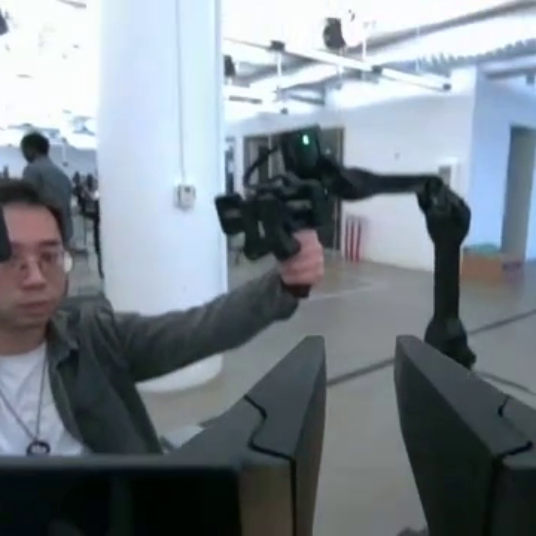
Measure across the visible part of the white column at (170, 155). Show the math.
Physical size ≈ 65.8 cm
Edges: (97, 157), (222, 155)
Apparent size = √((222 - 97)² + (157 - 155)²) = 125 px
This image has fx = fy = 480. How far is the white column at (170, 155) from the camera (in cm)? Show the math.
Distance = focal length × physical size / apparent size = 480 × 65.8 / 125 = 252.7 cm
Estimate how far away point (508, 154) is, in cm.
547.9
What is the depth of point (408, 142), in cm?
548.9
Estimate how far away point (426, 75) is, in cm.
528.7
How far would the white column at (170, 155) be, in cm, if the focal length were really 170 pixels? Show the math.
Distance = focal length × physical size / apparent size = 170 × 65.8 / 125 = 89.5 cm
